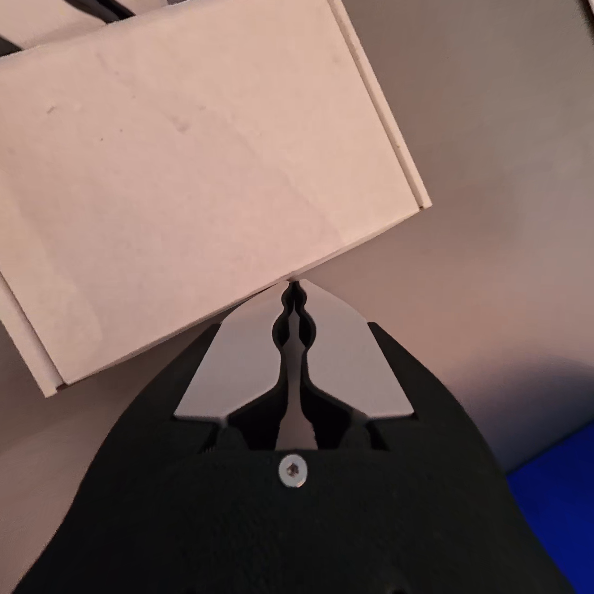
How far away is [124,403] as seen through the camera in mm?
135

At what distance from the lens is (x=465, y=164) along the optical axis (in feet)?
0.540

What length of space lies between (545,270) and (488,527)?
20.0 cm

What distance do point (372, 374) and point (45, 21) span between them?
158mm

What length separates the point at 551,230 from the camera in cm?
17.4

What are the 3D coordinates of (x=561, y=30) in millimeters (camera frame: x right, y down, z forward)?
(185, -187, 175)

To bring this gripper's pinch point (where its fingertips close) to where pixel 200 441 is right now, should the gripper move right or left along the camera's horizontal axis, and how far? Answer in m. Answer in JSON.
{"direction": "left", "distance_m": 0.021}

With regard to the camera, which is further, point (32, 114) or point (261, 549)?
point (32, 114)

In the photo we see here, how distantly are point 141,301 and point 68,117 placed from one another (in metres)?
0.065

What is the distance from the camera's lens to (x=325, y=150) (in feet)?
0.320

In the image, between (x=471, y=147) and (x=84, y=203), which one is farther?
(x=471, y=147)

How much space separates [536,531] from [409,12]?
12.17 inches

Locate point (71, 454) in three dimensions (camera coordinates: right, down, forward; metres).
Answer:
(-0.119, 0.083, 0.131)

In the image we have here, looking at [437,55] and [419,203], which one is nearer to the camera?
[419,203]

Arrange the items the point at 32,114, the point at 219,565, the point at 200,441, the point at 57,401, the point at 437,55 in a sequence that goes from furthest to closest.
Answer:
the point at 437,55
the point at 57,401
the point at 32,114
the point at 200,441
the point at 219,565

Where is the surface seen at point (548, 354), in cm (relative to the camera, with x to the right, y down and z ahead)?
(17.5, 4.0, 17.4)

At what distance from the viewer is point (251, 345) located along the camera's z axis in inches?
3.41

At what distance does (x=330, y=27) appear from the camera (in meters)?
0.097

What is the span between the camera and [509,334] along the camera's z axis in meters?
0.169

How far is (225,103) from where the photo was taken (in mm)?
91

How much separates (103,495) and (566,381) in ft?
0.861

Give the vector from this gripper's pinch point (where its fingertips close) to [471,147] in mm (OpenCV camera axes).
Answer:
(117, -92, 20)

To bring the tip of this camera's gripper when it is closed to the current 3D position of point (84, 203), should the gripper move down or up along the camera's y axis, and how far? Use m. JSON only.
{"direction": "up", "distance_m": 0.025}

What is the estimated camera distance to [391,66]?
0.157 m

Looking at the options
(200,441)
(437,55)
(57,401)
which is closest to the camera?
(200,441)

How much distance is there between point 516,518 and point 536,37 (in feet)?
0.924

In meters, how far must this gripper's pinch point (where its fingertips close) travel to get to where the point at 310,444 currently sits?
0.096
